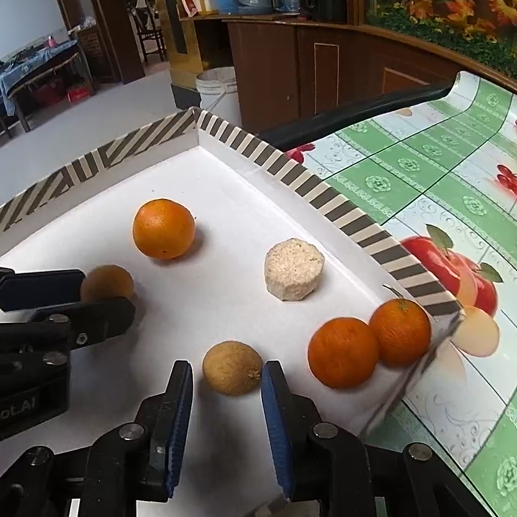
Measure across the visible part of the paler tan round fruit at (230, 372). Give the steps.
True size ≈ 2.3 cm
Opposite edges: (226, 395), (237, 341)
Apparent size = sqrt((237 - 226)^2 + (395 - 341)^2) = 55 px
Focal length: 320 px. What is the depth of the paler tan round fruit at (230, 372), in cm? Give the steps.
Depth = focal length * true size / apparent size = 320 * 2.3 / 55 = 13.4 cm
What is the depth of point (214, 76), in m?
1.54
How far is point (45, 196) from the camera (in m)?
0.19
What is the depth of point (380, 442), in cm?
12.0
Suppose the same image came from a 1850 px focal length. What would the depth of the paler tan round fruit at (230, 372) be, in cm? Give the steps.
Depth = focal length * true size / apparent size = 1850 * 2.3 / 55 = 77.4 cm
